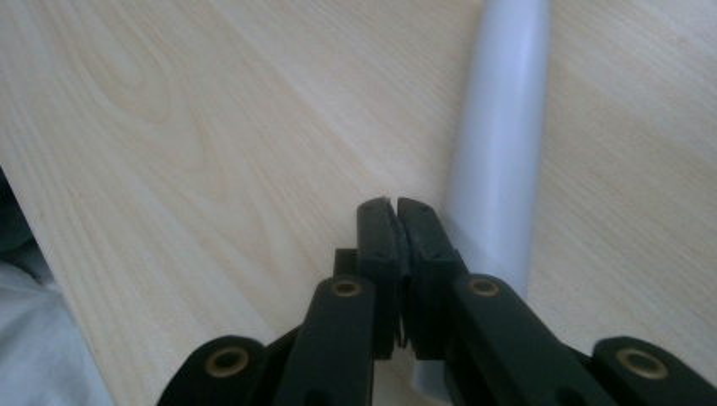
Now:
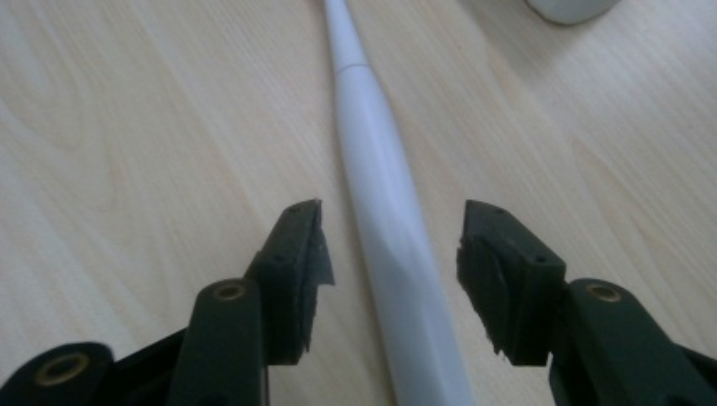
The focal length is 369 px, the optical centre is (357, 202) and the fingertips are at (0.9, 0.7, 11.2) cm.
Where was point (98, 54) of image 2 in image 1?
[175, 36]
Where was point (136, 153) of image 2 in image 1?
[219, 112]
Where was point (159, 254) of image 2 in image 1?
[254, 203]
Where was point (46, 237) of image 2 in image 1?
[148, 203]
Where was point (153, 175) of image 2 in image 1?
[238, 129]
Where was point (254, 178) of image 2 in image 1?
[341, 114]
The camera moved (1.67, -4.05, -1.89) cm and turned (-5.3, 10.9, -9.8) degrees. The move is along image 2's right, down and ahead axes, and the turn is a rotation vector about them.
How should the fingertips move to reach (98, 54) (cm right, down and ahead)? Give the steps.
Match in image 1: (175, 36)
Lens distortion: small
With the camera's turn undone = (175, 36) rotated by (5.3, -10.9, 9.8) degrees = (106, -71)
Shift in y = -71 - 54 = -125 px
Pixels from centre = -71 - 202 = -273 px
Depth = (focal length × move down - pixels from centre × move ahead) / shift = (369 × (-4.05) - (-273) × (-1.89)) / (-125) = (-1494.45 - 515.97) / (-125) = -2010.42 / (-125) = 16.1 cm
Right of the camera = (x - centre x) × depth / focal length = (98 - 357) × 16.1 / 369 = -11.3 cm
Down from the camera = (y - centre y) × depth / focal length = (54 - 202) × 16.1 / 369 = -6.5 cm
Offset = (right, down, depth) - fingertips = (-11.3, -6.5, 16.1) - (0.9, 0.7, 11.2) = (-12.2, -7.2, 4.9) cm
Between the fingers? no
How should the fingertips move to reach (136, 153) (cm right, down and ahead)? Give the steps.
Match in image 1: (219, 112)
Lens distortion: small
With the camera's turn undone = (219, 112) rotated by (5.3, -10.9, 9.8) degrees = (149, 33)
Shift in y = 33 - 153 = -120 px
Pixels from centre = 33 - 202 = -169 px
Depth = (focal length × move down - pixels from centre × move ahead) / shift = (369 × (-4.05) - (-169) × (-1.89)) / (-120) = (-1494.45 - 319.41) / (-120) = -1813.86 / (-120) = 15.1 cm
Right of the camera ≈ -9.2 cm
Down from the camera ≈ -2.1 cm
Offset = (right, down, depth) - fingertips = (-9.2, -2.1, 15.1) - (0.9, 0.7, 11.2) = (-10.1, -2.8, 3.9) cm
Between the fingers? no
